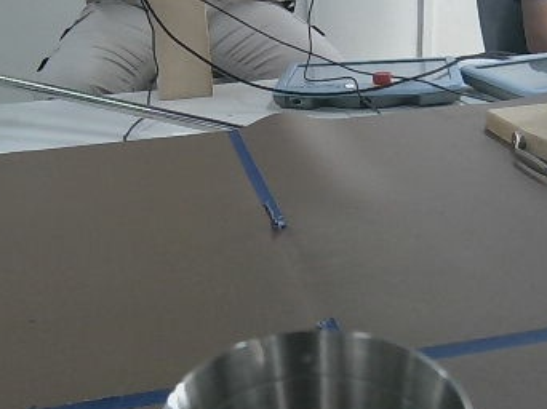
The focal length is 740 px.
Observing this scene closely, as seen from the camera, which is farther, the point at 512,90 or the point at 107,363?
the point at 512,90

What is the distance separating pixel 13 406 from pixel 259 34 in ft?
4.24

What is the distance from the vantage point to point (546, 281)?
1.267ft

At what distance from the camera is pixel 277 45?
1.51m

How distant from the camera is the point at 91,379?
328mm

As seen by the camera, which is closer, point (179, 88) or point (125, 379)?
point (125, 379)

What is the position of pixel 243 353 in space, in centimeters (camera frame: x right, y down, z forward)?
(-0.9, 4.6, 23.0)

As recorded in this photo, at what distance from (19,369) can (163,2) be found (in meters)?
0.97

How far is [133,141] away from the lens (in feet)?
2.21

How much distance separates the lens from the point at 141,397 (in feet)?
1.03

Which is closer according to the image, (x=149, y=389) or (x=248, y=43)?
(x=149, y=389)

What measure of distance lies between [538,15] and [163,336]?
5.318 ft

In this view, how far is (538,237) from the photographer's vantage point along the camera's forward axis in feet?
1.43

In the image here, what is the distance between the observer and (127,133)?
1085 millimetres

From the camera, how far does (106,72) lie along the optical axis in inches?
55.67

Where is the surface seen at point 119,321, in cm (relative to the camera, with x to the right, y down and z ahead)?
(-7.8, 5.9, 37.5)

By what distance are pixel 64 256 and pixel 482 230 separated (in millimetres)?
254

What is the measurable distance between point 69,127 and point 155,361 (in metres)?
0.87

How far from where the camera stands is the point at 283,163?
59.1cm

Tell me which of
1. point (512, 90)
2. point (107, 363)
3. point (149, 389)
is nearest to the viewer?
point (149, 389)

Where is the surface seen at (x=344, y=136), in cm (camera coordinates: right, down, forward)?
(6.2, -5.9, 65.0)

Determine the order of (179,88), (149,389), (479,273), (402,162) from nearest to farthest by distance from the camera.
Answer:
(149,389) < (479,273) < (402,162) < (179,88)

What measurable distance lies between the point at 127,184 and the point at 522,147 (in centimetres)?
30.5
